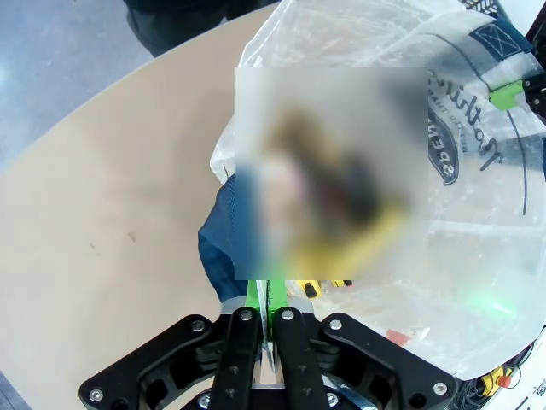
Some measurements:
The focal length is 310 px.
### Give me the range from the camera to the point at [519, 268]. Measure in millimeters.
Close to 193 millimeters.

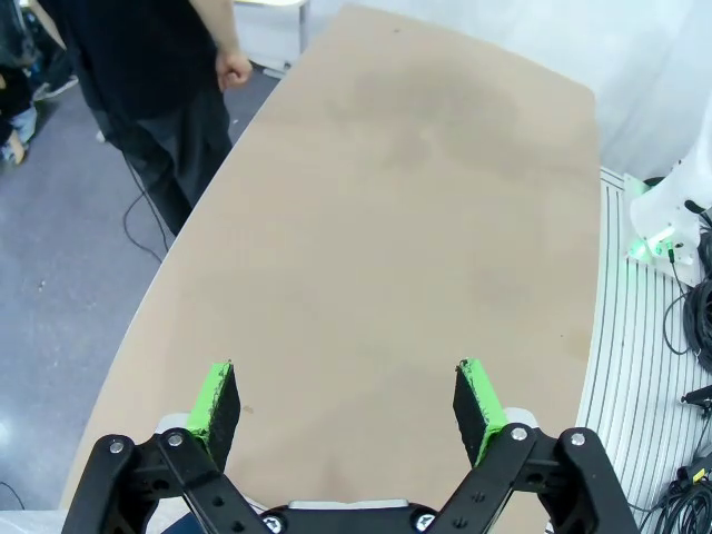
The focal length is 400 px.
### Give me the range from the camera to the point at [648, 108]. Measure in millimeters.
Close to 980 millimeters.

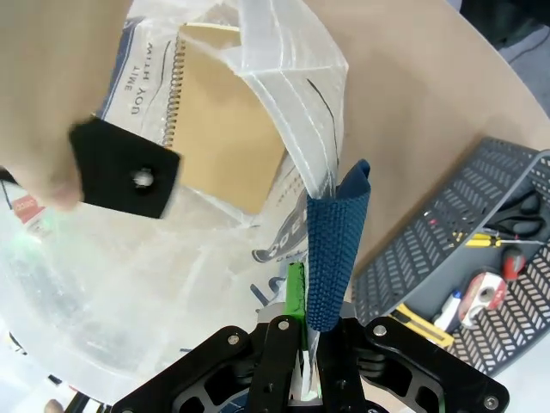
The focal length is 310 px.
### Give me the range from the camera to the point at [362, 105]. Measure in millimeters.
Close to 333 millimeters.

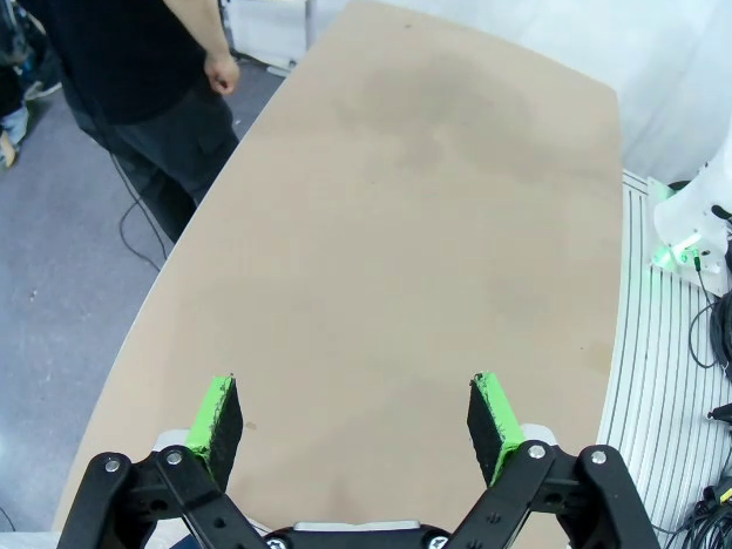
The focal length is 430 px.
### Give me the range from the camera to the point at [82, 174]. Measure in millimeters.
Close to 1394 millimeters.

